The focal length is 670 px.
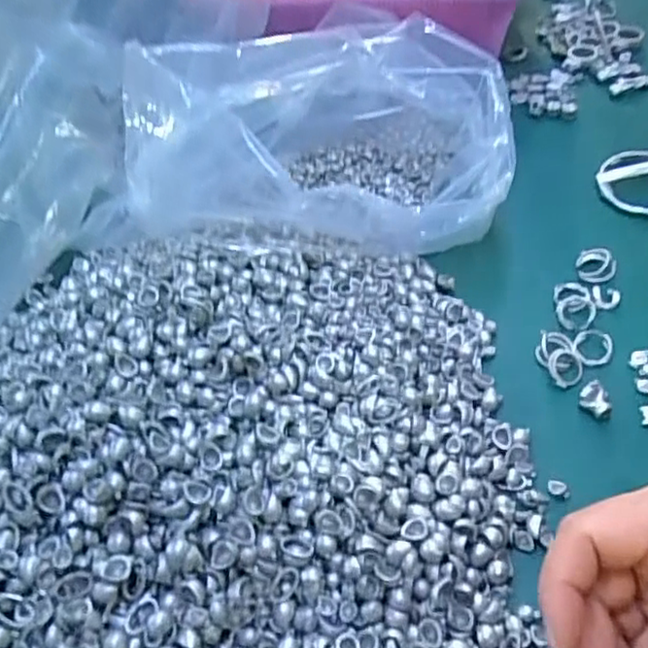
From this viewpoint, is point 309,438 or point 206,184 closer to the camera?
point 309,438

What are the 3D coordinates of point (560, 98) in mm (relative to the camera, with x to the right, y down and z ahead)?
(185, -176, 518)

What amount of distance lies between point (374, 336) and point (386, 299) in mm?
37

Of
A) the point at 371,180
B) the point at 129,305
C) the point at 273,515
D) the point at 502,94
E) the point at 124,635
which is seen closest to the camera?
the point at 124,635

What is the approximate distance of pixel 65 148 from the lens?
1.711 ft

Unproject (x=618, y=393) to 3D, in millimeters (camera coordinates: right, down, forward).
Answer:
(158, 38, 351)

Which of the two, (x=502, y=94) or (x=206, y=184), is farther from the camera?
(x=206, y=184)

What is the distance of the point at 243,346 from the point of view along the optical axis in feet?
1.117

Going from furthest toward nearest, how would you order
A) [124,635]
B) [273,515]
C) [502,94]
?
[502,94], [273,515], [124,635]

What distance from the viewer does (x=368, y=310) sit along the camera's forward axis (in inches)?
14.80

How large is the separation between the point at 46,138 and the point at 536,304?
0.381 meters

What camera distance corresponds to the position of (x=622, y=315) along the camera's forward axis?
0.381 meters

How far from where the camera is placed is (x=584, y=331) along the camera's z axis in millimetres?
376

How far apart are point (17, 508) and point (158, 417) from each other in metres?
0.069

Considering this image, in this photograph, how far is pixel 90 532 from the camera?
28.6 cm

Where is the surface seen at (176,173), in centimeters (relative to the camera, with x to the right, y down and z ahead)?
(-9.0, -9.2, 41.5)

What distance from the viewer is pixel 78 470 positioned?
291 millimetres

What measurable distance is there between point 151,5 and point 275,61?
19.5 centimetres

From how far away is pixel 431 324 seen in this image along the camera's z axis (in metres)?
0.392

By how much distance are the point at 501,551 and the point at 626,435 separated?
0.094 meters

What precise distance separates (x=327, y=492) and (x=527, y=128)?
0.347 meters

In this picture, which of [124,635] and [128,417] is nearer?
[124,635]

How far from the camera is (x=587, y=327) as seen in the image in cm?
37.9
